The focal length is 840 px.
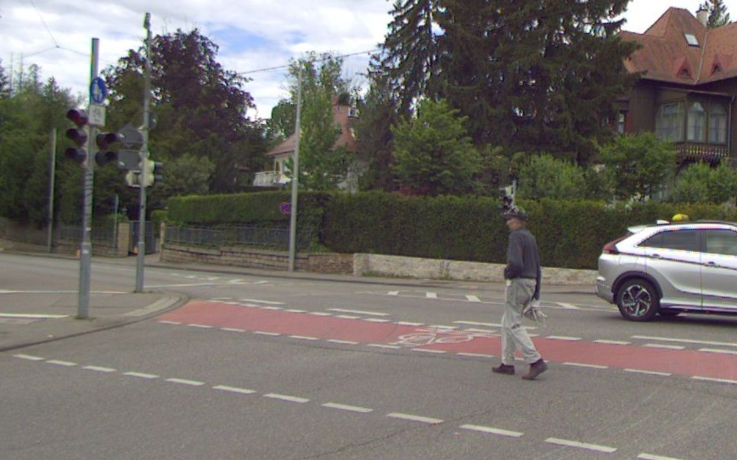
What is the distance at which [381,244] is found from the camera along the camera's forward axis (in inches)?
1297

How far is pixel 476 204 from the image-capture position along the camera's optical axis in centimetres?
3056

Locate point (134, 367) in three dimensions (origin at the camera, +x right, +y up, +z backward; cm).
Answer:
(-243, -138, -896)

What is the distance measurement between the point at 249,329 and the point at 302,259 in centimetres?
2334

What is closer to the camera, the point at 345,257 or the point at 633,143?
the point at 345,257

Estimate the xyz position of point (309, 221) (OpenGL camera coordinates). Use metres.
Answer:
(-2.38, 0.34, -34.87)

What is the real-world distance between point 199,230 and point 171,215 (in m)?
3.17

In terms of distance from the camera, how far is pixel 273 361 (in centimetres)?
903

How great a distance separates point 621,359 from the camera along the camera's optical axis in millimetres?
8859

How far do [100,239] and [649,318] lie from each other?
4473 centimetres

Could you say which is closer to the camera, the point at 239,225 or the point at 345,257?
the point at 345,257

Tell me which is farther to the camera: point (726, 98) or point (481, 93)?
point (726, 98)

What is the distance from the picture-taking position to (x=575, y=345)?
9884mm

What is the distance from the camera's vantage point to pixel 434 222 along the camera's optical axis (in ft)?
103

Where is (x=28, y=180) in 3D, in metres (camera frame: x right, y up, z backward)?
(-24.89, 3.53, -63.55)

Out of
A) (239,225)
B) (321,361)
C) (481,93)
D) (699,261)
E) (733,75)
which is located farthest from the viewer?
(733,75)

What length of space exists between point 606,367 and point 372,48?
54.4m

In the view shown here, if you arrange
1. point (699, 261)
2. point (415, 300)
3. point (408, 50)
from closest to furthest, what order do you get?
point (699, 261)
point (415, 300)
point (408, 50)

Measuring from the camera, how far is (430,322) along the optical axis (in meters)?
12.4

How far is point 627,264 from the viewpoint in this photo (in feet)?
45.1

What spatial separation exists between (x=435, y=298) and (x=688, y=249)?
5391 mm

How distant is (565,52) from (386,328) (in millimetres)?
32462

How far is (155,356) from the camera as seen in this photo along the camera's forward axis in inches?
377
